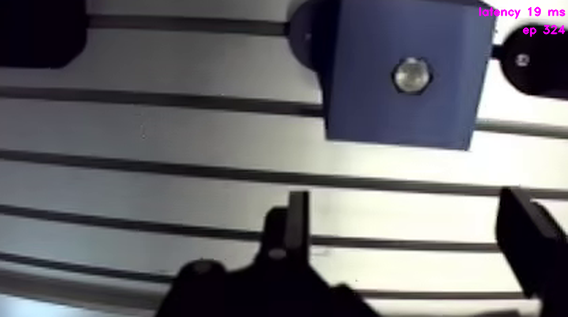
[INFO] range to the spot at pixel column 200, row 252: 37.9 cm
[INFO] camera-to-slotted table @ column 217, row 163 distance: 34.4 cm
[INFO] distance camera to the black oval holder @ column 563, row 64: 28.3 cm
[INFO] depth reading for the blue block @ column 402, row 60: 23.4 cm
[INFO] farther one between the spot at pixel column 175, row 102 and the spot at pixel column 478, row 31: the spot at pixel column 175, row 102
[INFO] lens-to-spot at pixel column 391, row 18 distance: 22.6 cm
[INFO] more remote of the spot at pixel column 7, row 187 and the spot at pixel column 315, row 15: the spot at pixel column 7, row 187
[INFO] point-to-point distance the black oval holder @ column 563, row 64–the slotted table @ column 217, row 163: 23.0 cm
